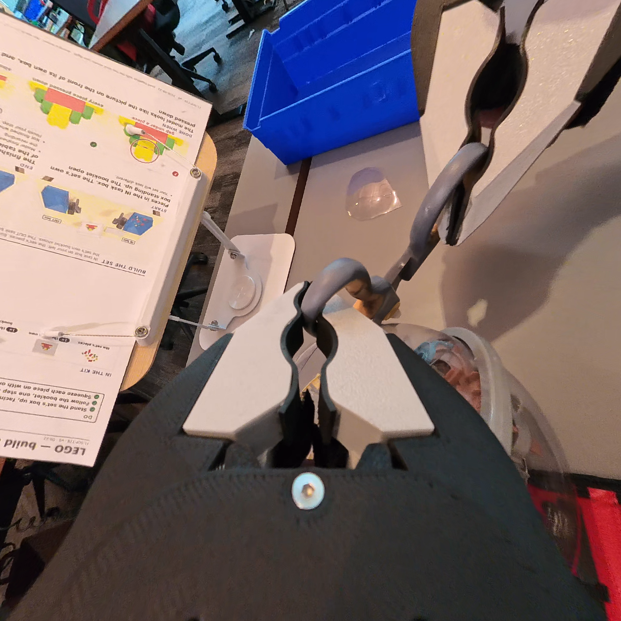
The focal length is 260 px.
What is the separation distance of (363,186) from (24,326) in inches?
17.48

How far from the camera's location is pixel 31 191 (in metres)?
0.273

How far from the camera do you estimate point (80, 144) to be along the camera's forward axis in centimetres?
28.9

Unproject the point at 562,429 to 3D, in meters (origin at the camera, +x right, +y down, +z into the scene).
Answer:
(0.225, 0.106, 0.232)

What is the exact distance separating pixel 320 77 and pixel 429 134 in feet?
1.724

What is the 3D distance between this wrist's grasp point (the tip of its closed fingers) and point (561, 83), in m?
0.131

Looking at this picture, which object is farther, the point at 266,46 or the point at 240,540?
the point at 266,46

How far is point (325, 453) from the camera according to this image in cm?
29.7

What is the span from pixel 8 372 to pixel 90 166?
22.9 cm

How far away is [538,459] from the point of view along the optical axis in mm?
232

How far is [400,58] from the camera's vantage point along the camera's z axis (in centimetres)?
29.7

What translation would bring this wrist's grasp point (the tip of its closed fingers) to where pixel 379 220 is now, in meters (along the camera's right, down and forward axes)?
(0.098, -0.112, 0.220)

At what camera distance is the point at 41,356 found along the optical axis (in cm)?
26.3

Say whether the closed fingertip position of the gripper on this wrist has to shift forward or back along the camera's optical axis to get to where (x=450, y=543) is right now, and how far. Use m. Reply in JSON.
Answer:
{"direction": "back", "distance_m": 0.109}

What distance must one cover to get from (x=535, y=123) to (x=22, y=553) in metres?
2.709

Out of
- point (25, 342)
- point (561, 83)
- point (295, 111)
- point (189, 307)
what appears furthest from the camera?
point (189, 307)

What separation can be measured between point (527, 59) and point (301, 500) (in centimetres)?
17.4

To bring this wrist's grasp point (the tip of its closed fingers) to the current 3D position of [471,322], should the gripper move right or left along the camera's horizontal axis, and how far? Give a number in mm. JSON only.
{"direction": "right", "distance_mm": 177}

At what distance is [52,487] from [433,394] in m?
3.066

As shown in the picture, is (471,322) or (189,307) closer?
(471,322)

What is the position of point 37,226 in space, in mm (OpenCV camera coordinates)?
(-285, -87, 271)

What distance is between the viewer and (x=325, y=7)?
1.365 ft

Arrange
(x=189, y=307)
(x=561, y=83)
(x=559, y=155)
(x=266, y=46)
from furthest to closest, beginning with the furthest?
(x=189, y=307), (x=266, y=46), (x=559, y=155), (x=561, y=83)

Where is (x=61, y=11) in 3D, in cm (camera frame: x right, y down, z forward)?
(-304.0, -364.8, 318.2)

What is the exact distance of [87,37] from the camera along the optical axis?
267.4cm

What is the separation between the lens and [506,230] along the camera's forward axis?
0.960 feet
